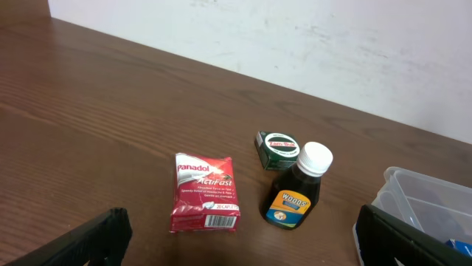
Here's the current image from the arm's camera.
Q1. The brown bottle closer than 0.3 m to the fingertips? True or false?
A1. True

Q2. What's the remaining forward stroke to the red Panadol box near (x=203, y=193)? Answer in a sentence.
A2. The approach depth from the fingertips to the red Panadol box is about 0.125 m.

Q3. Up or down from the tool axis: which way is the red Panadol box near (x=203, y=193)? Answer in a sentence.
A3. In the gripper frame, pointing straight at the red Panadol box near (x=203, y=193) requires the gripper to move down.

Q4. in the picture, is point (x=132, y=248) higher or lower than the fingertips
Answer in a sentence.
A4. In the picture, point (x=132, y=248) appears lower than the fingertips.

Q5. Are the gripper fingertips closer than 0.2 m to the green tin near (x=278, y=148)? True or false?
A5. False

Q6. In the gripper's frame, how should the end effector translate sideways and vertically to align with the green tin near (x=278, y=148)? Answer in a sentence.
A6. In the end effector's frame, pointing the fingers straight at the green tin near (x=278, y=148) calls for a shift of 0.061 m to the right and 0.106 m down.

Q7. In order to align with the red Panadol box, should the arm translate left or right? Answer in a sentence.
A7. Horizontally, the red Panadol box is offset from the gripper to the left.

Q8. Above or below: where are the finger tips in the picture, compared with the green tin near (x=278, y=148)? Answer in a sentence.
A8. In the picture, the finger tips are below the green tin near (x=278, y=148).

